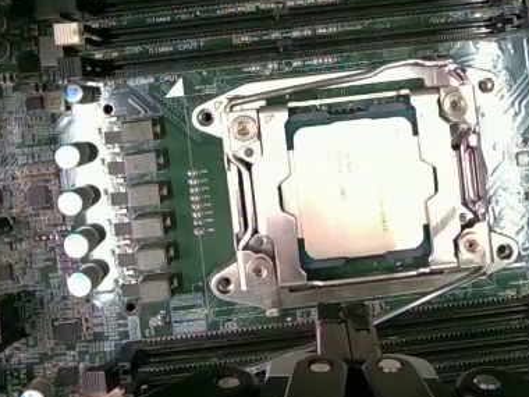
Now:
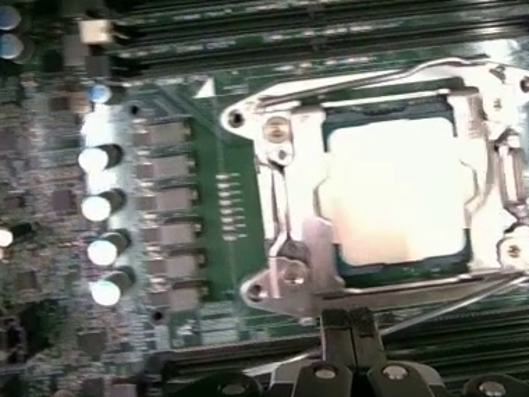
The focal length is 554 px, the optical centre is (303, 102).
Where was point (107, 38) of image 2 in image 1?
[79, 40]
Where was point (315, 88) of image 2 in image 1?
[281, 88]
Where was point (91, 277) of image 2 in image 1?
[66, 270]
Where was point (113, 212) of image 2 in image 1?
[86, 207]
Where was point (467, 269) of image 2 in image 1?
[427, 263]
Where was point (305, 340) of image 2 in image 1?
[271, 330]
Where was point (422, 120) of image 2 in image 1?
[384, 119]
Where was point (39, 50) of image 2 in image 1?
[16, 51]
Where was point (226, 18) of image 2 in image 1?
[196, 21]
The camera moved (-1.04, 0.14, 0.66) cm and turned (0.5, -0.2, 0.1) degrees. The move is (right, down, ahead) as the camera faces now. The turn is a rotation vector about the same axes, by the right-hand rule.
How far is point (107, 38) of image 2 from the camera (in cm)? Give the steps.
In image 1: (79, 40)
Lens distortion: small
Without the rotation = (79, 40) rotated by (-0.5, 0.2, -0.1) degrees = (81, 45)
Shift in x = 81 - 107 = -26 px
Pixels from centre = 81 - 303 = -222 px
Depth = (focal length * move right - pixels from centre * move ahead) / shift = (554 * (-1.04) - (-222) * 0.66) / (-26) = (-576.16 - (-146.52)) / (-26) = -429.64 / (-26) = 16.5 cm
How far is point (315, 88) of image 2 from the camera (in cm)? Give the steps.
In image 1: (281, 88)
Lens distortion: small
Without the rotation = (281, 88) rotated by (-0.5, 0.2, -0.1) degrees = (283, 93)
Shift in x = 283 - 315 = -32 px
Pixels from centre = 283 - 303 = -20 px
Depth = (focal length * move right - pixels from centre * move ahead) / shift = (554 * (-1.04) - (-20) * 0.66) / (-32) = (-576.16 - (-13.2)) / (-32) = -562.96 / (-32) = 17.6 cm
